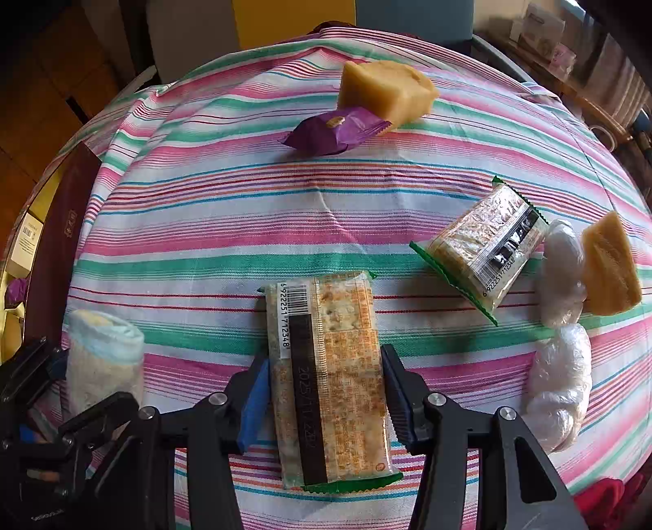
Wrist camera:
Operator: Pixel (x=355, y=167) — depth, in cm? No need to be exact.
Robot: 16 centimeters
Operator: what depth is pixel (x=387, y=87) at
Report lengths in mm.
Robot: 130 millimeters
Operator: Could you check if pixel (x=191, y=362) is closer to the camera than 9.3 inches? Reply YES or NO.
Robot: YES
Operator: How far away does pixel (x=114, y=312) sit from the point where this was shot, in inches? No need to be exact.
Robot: 5 inches
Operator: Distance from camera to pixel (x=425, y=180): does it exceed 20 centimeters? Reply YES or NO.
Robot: NO
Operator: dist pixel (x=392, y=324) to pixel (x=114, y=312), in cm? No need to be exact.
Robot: 19 centimeters
